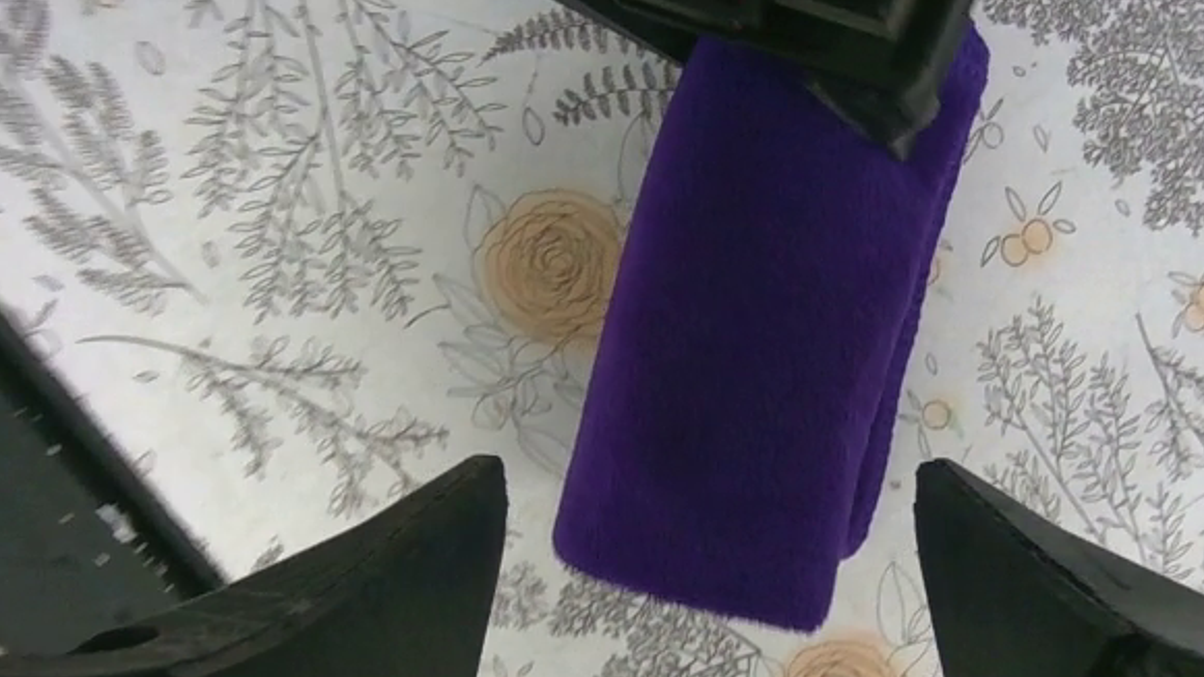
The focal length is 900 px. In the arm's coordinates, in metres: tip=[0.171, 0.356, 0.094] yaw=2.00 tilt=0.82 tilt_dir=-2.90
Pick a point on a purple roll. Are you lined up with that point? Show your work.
Purple roll: at (759, 363)
Going straight down, the gripper lands at: (679, 445)
Offset right in the image ~ 0.016 m
Offset up in the image ~ 0.016 m
Image right, in the arm's axes = (cos(yaw), sin(yaw)) = (cos(2.00), sin(2.00)) = (-0.416, 0.909)
Image up, in the arm's axes = (-sin(yaw), cos(yaw)) = (-0.909, -0.416)
Move = offset right * image right + offset up * image up = 0.016 * (-0.416, 0.909) + 0.016 * (-0.909, -0.416) = (-0.021, 0.008) m
Target = tip + move = (0.171, 0.356) + (-0.021, 0.008) = (0.150, 0.364) m
Distance to move = sqrt((-0.021)**2 + 0.008**2) = 0.022 m
Lined up (within 0.02 m)? 0.022 >= 0.02, so no
